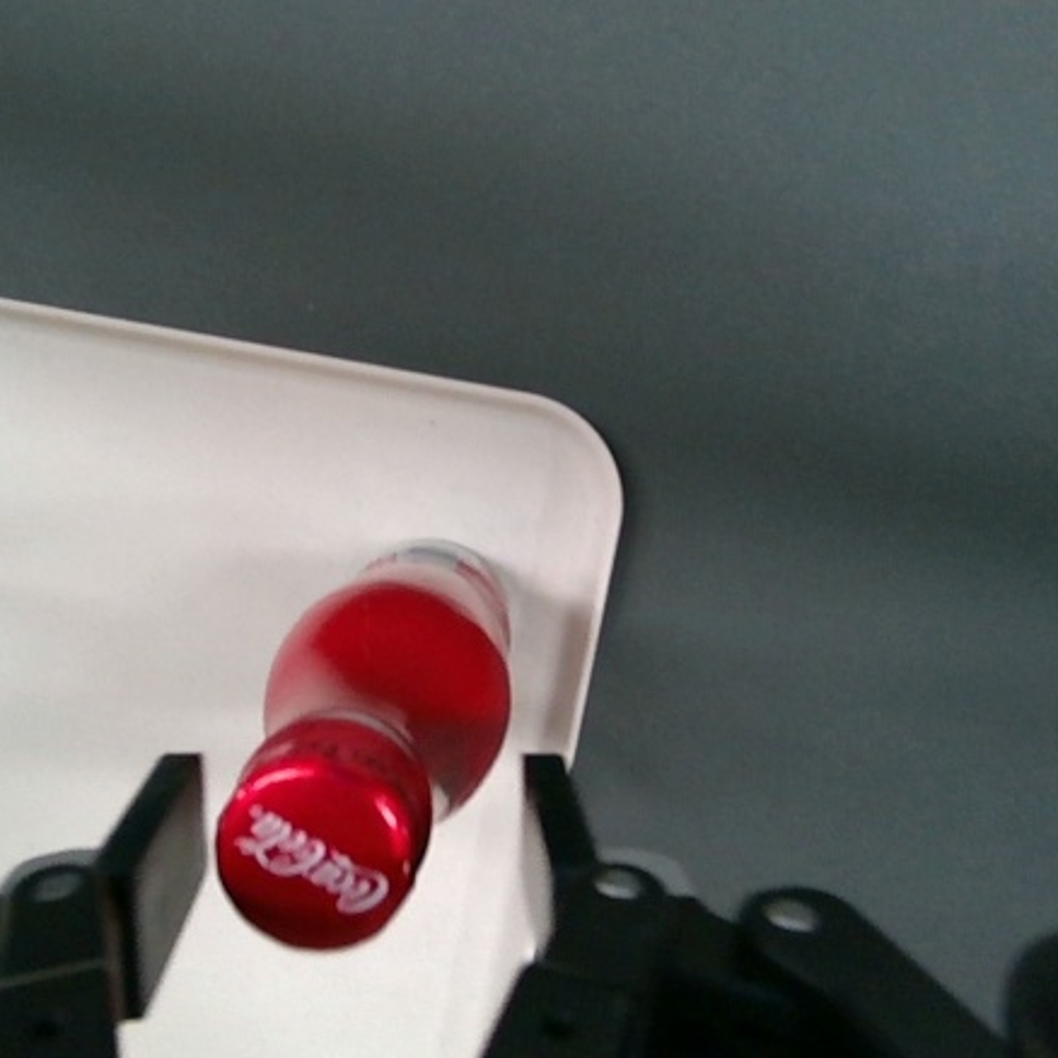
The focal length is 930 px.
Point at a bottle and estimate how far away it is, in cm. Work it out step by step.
Pixel: (387, 682)
Opposite edges: (266, 691), (471, 794)
Apparent size = √((471 - 266)² + (794 - 691)²) = 229 px
Physical size ≈ 5.0 cm
Depth = focal length · physical size / apparent size = 930 · 5.0 / 229 = 20.3 cm
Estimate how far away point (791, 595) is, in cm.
29.6
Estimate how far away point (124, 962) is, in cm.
11.2
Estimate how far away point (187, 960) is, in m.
0.310
